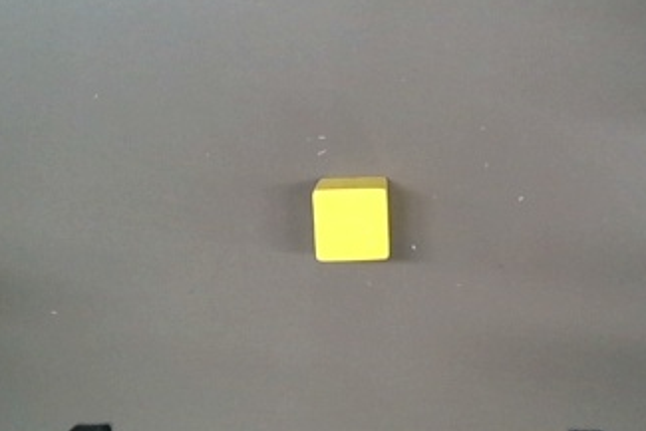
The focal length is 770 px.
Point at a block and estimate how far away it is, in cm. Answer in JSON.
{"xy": [350, 217], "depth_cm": 51.4}
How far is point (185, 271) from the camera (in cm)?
57.6
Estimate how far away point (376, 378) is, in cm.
58.6
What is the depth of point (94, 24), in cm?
54.9
